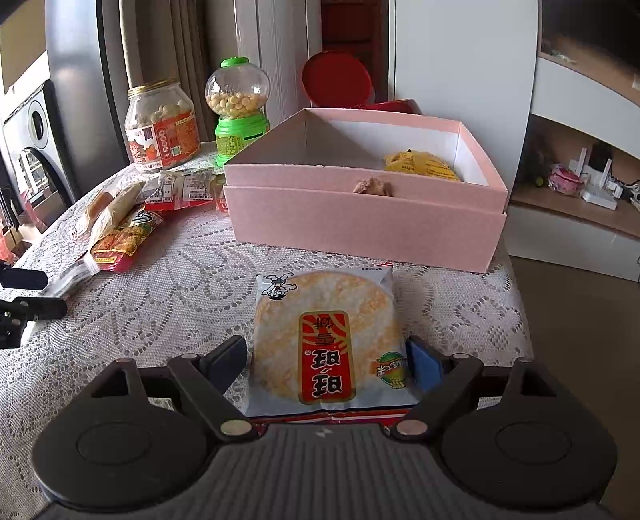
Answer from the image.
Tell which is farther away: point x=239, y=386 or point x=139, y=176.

point x=139, y=176

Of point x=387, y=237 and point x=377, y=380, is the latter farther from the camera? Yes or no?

no

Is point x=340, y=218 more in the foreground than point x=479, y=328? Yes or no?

no

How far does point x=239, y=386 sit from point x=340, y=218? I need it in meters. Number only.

0.123

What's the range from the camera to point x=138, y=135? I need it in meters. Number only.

0.342

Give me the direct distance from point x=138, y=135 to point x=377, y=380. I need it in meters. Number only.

0.445

